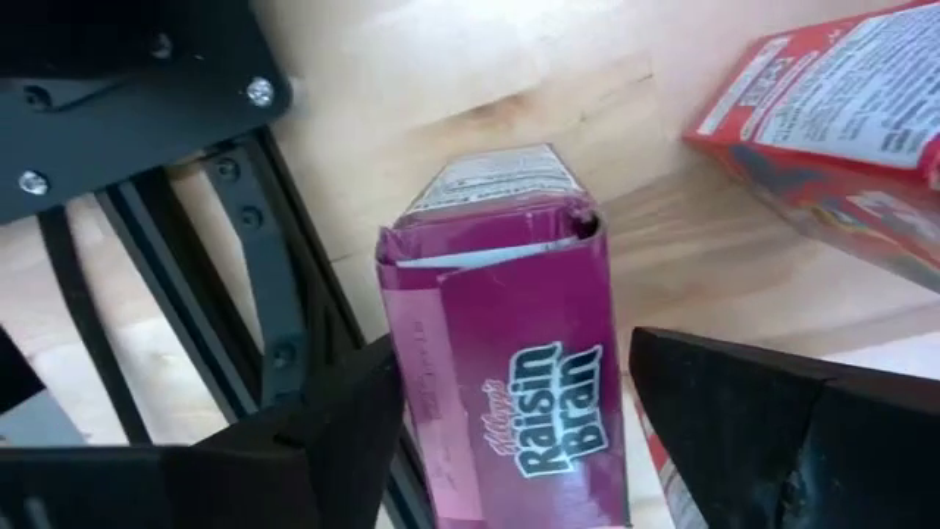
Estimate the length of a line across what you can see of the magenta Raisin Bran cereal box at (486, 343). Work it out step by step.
Real span ≈ 3.7 cm
Edge pixels: (398, 351), (613, 332)
Apparent span = √((613 - 398)² + (351 - 332)²) = 216 px
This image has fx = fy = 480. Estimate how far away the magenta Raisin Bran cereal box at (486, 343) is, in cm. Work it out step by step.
Depth = focal length × real span / apparent span = 480 × 3.7 / 216 = 8.2 cm
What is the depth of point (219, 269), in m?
0.180
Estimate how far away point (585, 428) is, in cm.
8.4
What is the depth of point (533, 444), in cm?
8.4
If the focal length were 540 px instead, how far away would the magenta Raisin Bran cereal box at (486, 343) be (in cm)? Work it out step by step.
Depth = focal length × real span / apparent span = 540 × 3.7 / 216 = 9.2 cm
